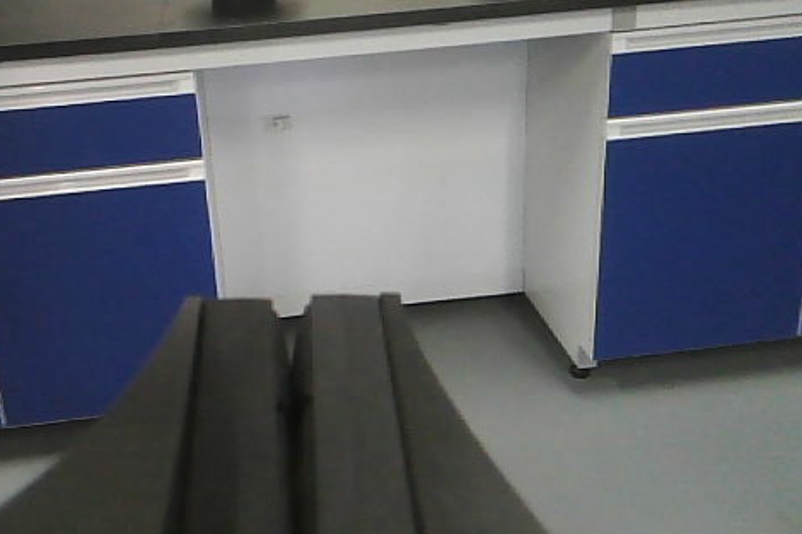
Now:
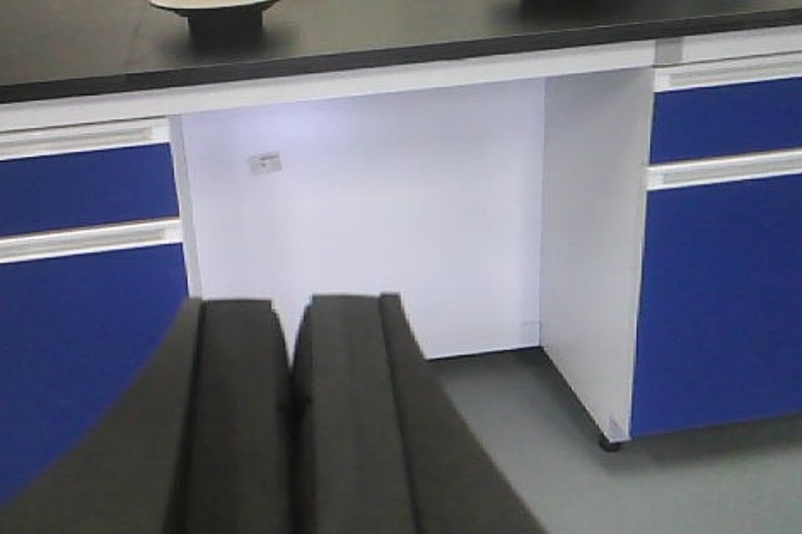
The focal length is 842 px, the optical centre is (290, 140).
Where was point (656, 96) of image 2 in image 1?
[613, 57]
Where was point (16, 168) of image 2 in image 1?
[65, 112]
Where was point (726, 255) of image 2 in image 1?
[677, 199]
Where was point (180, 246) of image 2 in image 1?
[202, 183]
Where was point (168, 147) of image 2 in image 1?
[193, 97]
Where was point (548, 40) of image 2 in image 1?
[517, 7]
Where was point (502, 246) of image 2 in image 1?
[489, 201]
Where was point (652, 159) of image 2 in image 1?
[611, 113]
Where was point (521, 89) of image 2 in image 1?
[506, 59]
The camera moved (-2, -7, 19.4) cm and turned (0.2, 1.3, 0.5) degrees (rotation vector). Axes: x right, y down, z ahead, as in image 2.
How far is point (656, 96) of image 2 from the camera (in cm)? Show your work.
Match in image 1: (613, 57)
Lens distortion: small
Without the rotation = (613, 57) rotated by (-0.2, -1.3, -0.5) degrees = (590, 58)
Parallax in x = 590 − 656 = -66 px
Pixels from centre = 590 − 290 = 300 px
Depth = (focal length × move right − pixels from centre × move ahead) ÷ parallax = (842 × (-2) − 300 × 19.4) ÷ (-66) = (-1684 − 5820) ÷ (-66) = -7504 ÷ (-66) = 113.7 cm
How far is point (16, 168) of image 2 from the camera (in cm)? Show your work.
Match in image 1: (65, 112)
Lens distortion: small
Without the rotation = (65, 112) rotated by (-0.2, -1.3, -0.5) degrees = (44, 117)
Parallax in y = 117 − 168 = -51 px
Pixels from centre = 117 − 140 = -23 px
Depth = (focal length × move down − pixels from centre × move ahead) ÷ parallax = (842 × (-7) − (-23) × 19.4) ÷ (-51) = (-5894 − (-446.2)) ÷ (-51) = -5447.8 ÷ (-51) = 106.8 cm
